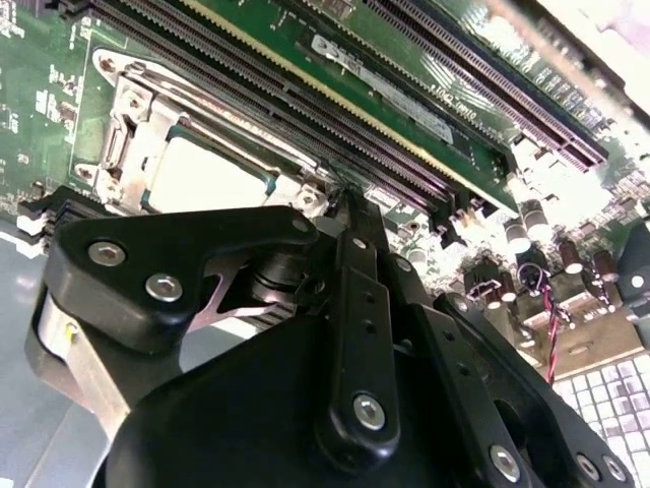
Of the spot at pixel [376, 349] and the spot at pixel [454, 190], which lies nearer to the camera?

The spot at pixel [376, 349] is nearer.

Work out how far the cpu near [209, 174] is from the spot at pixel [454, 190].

Best guess: 4 inches.

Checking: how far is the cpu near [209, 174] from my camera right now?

Somewhere near 6 inches.

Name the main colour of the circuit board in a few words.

Green

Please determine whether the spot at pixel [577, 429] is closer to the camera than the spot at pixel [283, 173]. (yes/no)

yes

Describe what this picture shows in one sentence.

A black robotic gripper with silver screws reaches over a green computer motherboard fitted with a processor, memory slots and a memory module.

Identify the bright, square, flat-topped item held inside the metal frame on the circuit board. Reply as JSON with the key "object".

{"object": "CPU"}

